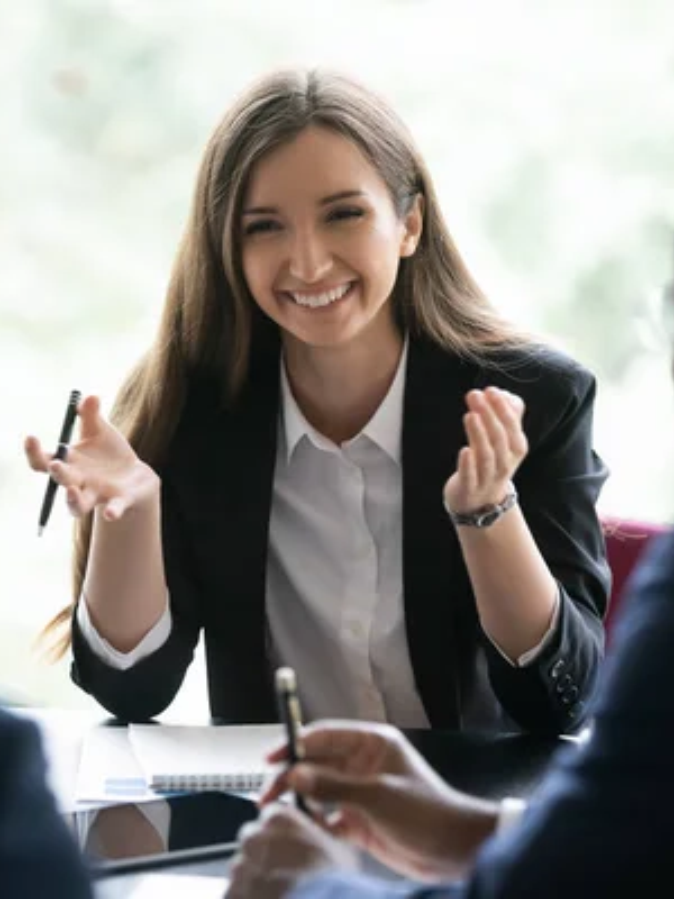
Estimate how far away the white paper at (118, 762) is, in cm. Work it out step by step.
Opposite edges: (74, 795), (160, 795)
Physical size ≈ 8.0 cm
Size in the image = 160 - 74 = 86 px
Focal length ≈ 2980 px
Distance from the camera = focal length × physical size / size in the image = 2980 × 8.0 / 86 = 277.2 cm
